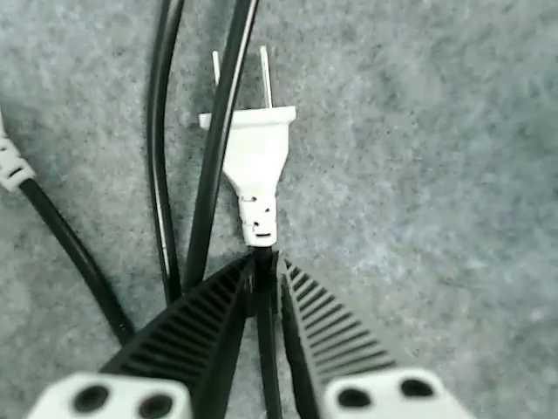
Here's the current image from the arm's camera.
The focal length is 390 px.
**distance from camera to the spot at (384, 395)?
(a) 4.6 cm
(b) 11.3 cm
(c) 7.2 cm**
(c) 7.2 cm

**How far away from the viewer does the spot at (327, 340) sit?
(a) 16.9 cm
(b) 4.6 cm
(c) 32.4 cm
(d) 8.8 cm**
(d) 8.8 cm

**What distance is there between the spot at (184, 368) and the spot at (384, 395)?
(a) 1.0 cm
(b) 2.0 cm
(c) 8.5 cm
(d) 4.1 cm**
(d) 4.1 cm

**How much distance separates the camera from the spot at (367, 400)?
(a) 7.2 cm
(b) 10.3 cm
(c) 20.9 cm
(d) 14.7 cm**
(a) 7.2 cm

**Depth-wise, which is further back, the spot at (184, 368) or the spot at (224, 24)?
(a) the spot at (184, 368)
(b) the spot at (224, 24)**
(b) the spot at (224, 24)

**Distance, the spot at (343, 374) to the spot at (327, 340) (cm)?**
1.0 cm

